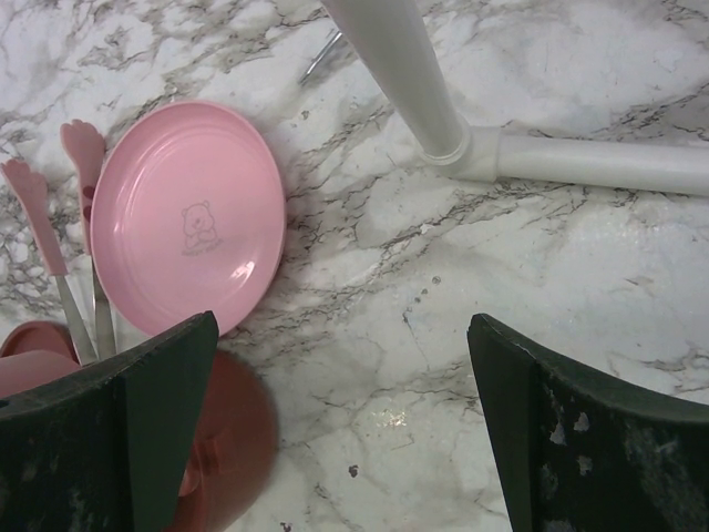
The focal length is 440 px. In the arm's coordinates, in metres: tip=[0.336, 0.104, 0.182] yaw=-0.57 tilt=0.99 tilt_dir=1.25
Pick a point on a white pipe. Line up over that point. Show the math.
White pipe: pixel (640, 166)
Spot straight below the gripper: (437, 312)
Gap right in the picture ≈ 0.122 m
Gap up in the picture ≈ 0.080 m
Picture right, in the arm's axes = (cos(yaw), sin(yaw)) = (cos(-0.57), sin(-0.57)) = (0.842, -0.540)
Picture up, in the arm's axes = (-sin(yaw), cos(yaw)) = (0.540, 0.842)
Move = gap right × picture right + gap up × picture up = 0.122 × (0.842, -0.540) + 0.080 × (0.540, 0.842) = (0.146, 0.001) m
Target = tip + move = (0.336, 0.104) + (0.146, 0.001) = (0.482, 0.105) m
Distance to move = √(0.146² + 0.001²) = 0.146 m
Lined up already (within 0.02 m)? 0.146 ≥ 0.02, so no
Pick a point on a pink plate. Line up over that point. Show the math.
Pink plate: pixel (188, 213)
Spot straight below the gripper: (437, 312)
Gap right in the picture ≈ -0.213 m
Gap up in the picture ≈ 0.088 m
Picture right, in the arm's axes = (cos(yaw), sin(yaw)) = (cos(-0.57), sin(-0.57)) = (0.842, -0.540)
Picture up, in the arm's axes = (-sin(yaw), cos(yaw)) = (0.540, 0.842)
Move = gap right × picture right + gap up × picture up = -0.213 × (0.842, -0.540) + 0.088 × (0.540, 0.842) = (-0.132, 0.189) m
Target = tip + move = (0.336, 0.104) + (-0.132, 0.189) = (0.204, 0.293) m
Distance to move = √((-0.132)² + 0.189²) = 0.231 m
Lined up already (within 0.02 m)? 0.231 ≥ 0.02, so no
